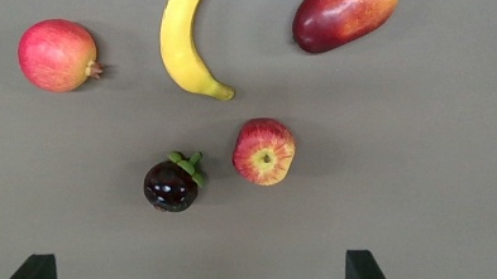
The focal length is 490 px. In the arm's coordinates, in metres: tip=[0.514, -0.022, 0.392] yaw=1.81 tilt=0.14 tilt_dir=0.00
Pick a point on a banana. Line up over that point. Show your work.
Banana: pixel (185, 66)
Where the gripper would land: (238, 54)
Error right in the image: about -0.055 m
Error up in the image: about -0.007 m
Image right, in the arm's axes = (cos(yaw), sin(yaw)) = (cos(1.81), sin(1.81)) = (-0.237, 0.972)
Image up, in the arm's axes = (-sin(yaw), cos(yaw)) = (-0.972, -0.237)
Move = error right * image right + error up * image up = -0.055 * (-0.237, 0.972) + (-0.007) * (-0.972, -0.237) = (0.020, -0.052) m
Goal = tip + move = (0.514, -0.022) + (0.020, -0.052) = (0.534, -0.074) m
Distance to move = sqrt(0.020^2 + (-0.052)^2) = 0.056 m
Already lined up (within 0.02 m)? 0.056 >= 0.02, so no
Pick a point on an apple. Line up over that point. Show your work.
Apple: pixel (266, 145)
Where the gripper would land: (238, 54)
Error right in the image: about 0.029 m
Error up in the image: about -0.086 m
Image right, in the arm's axes = (cos(yaw), sin(yaw)) = (cos(1.81), sin(1.81)) = (-0.237, 0.972)
Image up, in the arm's axes = (-sin(yaw), cos(yaw)) = (-0.972, -0.237)
Move = error right * image right + error up * image up = 0.029 * (-0.237, 0.972) + (-0.086) * (-0.972, -0.237) = (0.077, 0.049) m
Goal = tip + move = (0.514, -0.022) + (0.077, 0.049) = (0.591, 0.027) m
Distance to move = sqrt(0.077^2 + 0.049^2) = 0.091 m
Already lined up (within 0.02 m)? 0.091 >= 0.02, so no
